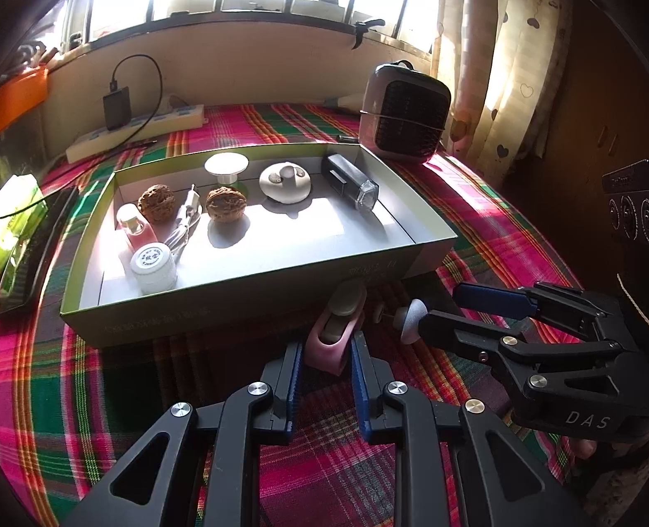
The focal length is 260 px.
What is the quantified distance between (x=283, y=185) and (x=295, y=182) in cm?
1.1

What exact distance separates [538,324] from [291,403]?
227mm

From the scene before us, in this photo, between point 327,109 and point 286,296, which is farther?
point 327,109

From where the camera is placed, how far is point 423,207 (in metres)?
0.185

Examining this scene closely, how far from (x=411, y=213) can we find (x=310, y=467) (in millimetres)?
190

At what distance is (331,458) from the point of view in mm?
91

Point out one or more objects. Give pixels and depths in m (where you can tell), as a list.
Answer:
- pink holder (335, 332): 0.115 m
- shallow green-rimmed cardboard tray (227, 312): 0.117 m
- black speaker box (634, 200)

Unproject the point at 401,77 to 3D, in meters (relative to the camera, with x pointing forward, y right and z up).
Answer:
(0.233, 0.090, 0.222)

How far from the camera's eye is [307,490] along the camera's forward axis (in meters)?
0.078

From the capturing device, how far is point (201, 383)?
103 millimetres

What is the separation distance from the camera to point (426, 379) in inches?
4.92

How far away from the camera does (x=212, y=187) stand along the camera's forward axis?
199 mm

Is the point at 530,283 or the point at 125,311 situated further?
the point at 530,283

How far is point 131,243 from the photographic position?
127mm

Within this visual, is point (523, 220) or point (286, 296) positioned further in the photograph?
point (523, 220)

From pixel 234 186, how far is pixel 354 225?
10.3 cm

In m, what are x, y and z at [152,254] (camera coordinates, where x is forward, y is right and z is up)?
(0.124, -0.100, 0.006)

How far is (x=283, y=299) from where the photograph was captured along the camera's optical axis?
0.127 m
